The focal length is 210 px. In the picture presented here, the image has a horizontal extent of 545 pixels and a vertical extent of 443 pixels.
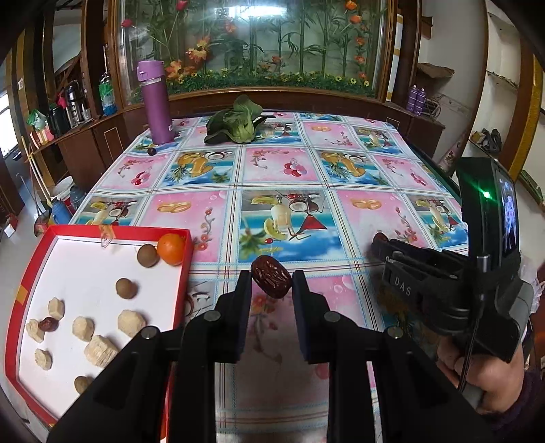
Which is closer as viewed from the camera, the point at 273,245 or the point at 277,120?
the point at 273,245

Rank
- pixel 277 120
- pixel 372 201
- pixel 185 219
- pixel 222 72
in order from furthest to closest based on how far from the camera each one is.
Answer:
pixel 222 72
pixel 277 120
pixel 372 201
pixel 185 219

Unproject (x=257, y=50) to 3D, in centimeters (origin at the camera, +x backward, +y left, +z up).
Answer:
(-95.6, 8.1, 106.3)

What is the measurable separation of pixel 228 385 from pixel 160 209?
0.25 m

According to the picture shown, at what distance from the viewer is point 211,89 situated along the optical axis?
1054mm

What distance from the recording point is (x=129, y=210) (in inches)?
10.92

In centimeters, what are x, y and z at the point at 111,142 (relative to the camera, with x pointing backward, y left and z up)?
(-103.9, 108.2, 56.0)

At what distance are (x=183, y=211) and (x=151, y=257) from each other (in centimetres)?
9.6

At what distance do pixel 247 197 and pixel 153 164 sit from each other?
0.24m

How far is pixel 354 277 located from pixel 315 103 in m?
1.25

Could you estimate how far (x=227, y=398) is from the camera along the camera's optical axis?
124mm

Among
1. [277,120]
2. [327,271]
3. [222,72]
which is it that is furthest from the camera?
[222,72]

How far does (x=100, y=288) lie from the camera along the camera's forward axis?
17.2 cm

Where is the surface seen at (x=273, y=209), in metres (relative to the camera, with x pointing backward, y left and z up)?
(-0.284, -0.004, 0.021)

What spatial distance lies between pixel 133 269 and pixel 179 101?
121.5 cm

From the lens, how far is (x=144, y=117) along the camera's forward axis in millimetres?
1055

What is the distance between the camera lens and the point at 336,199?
0.30 metres

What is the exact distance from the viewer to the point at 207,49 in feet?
2.87

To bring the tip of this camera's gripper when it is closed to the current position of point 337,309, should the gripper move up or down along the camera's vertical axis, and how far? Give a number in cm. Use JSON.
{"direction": "down", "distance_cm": 4.8}

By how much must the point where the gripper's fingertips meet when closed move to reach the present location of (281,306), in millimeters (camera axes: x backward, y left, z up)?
(-58, -11, -43)

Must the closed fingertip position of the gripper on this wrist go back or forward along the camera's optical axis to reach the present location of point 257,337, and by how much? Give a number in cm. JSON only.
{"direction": "forward", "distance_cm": 3.5}

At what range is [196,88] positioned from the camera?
3.403 ft

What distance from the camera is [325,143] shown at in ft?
1.49

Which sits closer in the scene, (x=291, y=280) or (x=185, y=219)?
(x=291, y=280)

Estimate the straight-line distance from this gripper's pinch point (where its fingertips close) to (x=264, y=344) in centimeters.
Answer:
7.6

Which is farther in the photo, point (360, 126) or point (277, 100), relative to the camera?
point (277, 100)

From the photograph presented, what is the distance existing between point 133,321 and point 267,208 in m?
0.21
